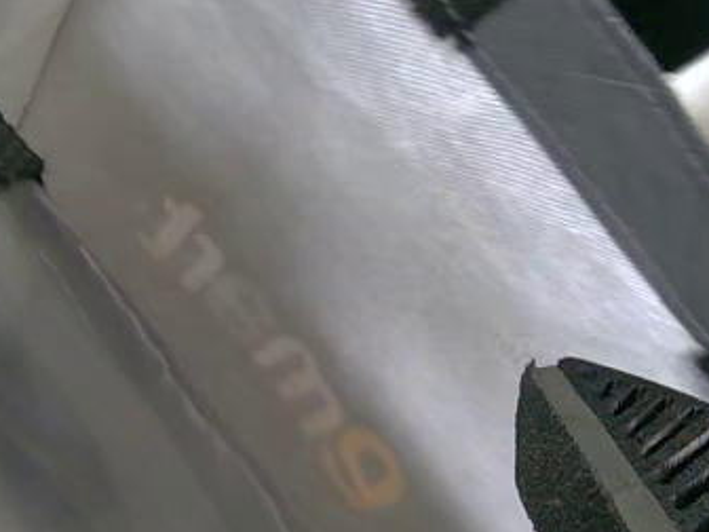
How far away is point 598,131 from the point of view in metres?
0.190

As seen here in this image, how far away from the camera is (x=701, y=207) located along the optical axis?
0.183m

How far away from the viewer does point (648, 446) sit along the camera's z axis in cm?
9.5

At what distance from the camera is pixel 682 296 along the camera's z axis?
7.74 inches

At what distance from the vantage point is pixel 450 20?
196 millimetres

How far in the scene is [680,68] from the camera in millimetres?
191

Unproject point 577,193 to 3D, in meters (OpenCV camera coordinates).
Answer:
(0.053, -0.017, 0.204)

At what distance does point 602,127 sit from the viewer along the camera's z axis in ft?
0.619

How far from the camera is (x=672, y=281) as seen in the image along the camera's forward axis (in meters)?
0.197

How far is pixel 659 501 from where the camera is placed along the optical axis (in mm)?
85
